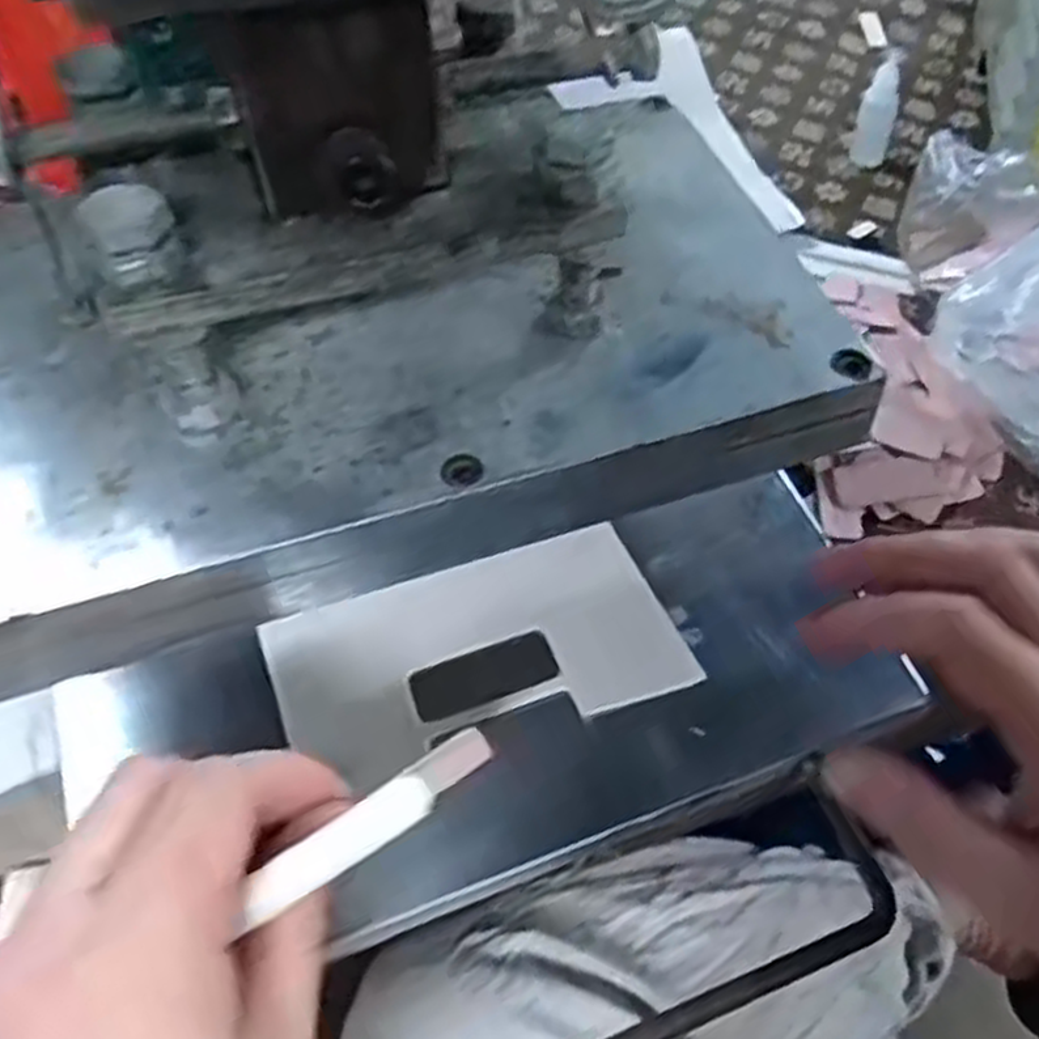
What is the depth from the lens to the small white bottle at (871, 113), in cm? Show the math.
Opposite edges: (893, 57), (863, 169)
Physical size across the view ≈ 7.9 cm
Size in the image = √((893 − 863)² + (169 − 57)²) = 116 px
Focal length ≈ 990 px
Distance from the camera = focal length × physical size / size in the image = 990 × 7.9 / 116 = 67.4 cm
